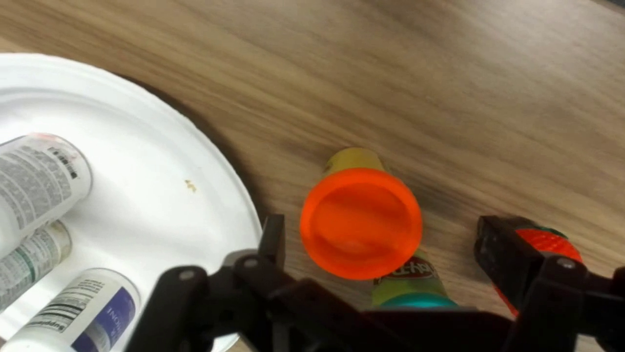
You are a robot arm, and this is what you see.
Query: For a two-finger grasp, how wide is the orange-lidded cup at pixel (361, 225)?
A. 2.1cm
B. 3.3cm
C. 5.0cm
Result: C
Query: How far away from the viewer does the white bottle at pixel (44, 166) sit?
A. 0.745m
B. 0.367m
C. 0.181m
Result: C
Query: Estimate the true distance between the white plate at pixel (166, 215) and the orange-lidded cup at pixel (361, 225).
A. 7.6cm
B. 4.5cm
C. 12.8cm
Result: C
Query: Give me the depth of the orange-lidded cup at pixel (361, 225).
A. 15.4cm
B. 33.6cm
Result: A
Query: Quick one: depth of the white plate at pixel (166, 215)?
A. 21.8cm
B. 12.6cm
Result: A
